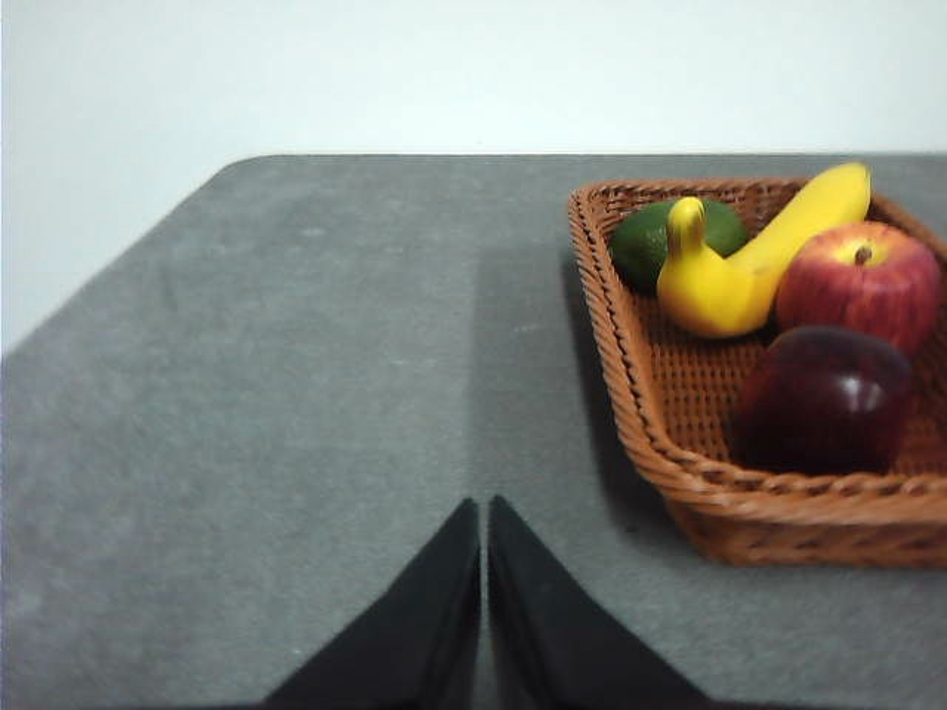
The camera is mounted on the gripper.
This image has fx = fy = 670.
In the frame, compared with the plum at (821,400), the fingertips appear lower.
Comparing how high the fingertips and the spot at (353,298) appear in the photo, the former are lower.
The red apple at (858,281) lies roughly 25.2 centimeters from the fingertips.
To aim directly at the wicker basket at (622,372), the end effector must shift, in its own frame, down.
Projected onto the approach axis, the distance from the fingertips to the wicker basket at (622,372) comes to 13.6 centimeters.
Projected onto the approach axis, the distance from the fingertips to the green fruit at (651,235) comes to 28.7 centimeters.
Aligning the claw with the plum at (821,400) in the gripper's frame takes 12.4 centimeters right and 3.2 centimeters down.
